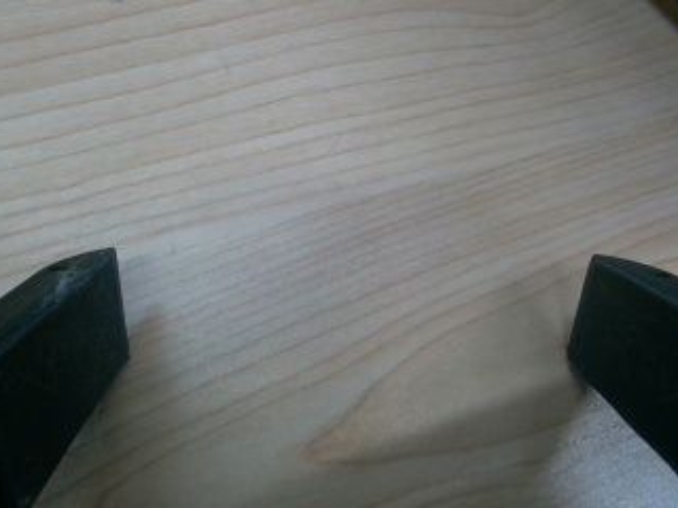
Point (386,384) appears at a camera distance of 10 cm.
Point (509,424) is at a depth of 9 cm.
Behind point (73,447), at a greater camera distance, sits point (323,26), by 5 cm.
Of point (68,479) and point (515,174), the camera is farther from point (515,174).
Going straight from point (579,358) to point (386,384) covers 4 cm.
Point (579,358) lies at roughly 10 cm from the camera.
